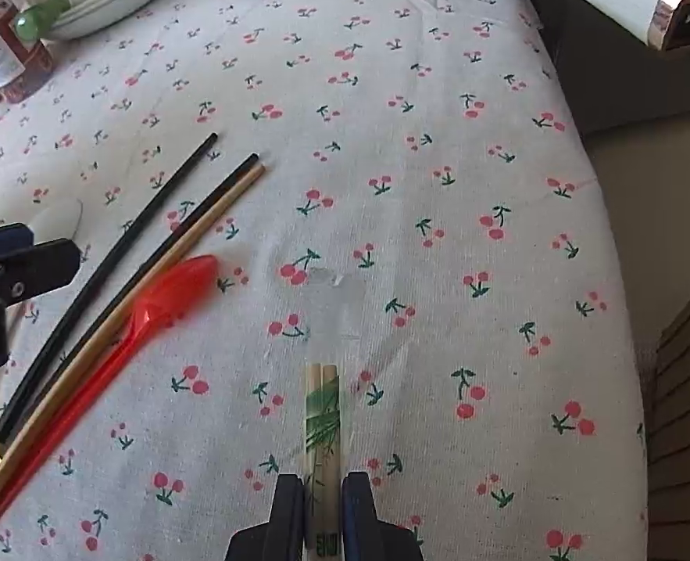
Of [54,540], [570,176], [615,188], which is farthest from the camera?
[615,188]

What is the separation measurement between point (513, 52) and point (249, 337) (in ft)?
0.733

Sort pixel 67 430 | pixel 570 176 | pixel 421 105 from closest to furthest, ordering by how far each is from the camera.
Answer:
pixel 67 430
pixel 570 176
pixel 421 105

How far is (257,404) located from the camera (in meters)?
0.178

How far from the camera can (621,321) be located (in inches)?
6.72

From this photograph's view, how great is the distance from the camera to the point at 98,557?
15.4cm

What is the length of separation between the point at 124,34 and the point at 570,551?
1.471 feet

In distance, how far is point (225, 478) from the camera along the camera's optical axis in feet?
0.541

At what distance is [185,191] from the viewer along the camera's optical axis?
0.784 ft

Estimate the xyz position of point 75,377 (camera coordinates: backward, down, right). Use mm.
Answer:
(-192, 40, -123)

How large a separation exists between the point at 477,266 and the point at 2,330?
16.8cm

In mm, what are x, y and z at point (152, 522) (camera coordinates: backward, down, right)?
(-159, 92, -75)

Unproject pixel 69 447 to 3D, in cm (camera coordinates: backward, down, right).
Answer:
(-18.0, 7.0, -12.3)

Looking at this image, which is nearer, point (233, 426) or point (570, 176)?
point (233, 426)

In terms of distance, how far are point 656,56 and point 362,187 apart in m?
0.504

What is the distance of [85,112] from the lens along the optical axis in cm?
29.5

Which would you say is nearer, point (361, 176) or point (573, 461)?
point (573, 461)

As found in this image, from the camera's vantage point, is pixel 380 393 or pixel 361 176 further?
pixel 361 176

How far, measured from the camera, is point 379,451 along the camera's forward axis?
6.36 inches

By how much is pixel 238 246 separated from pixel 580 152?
0.175 metres

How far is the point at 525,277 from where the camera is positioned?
185 millimetres

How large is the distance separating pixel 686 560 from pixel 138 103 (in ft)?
1.562

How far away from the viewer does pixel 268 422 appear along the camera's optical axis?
0.568ft
